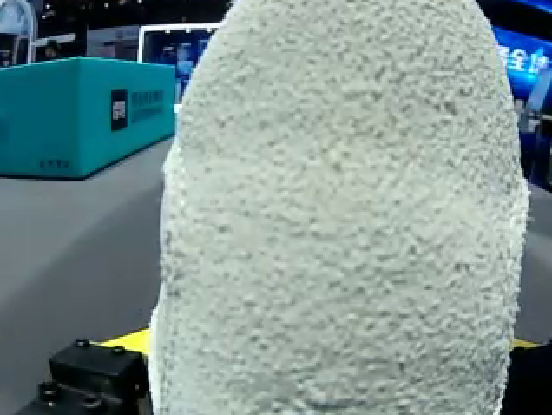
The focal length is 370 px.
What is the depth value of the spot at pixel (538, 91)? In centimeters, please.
200.0 cm
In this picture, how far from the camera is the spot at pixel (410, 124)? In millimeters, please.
52 mm
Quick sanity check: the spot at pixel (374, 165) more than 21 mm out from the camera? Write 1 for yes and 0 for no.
1
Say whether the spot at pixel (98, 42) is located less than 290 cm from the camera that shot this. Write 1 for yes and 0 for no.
0
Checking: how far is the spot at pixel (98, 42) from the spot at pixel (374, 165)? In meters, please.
5.420 m
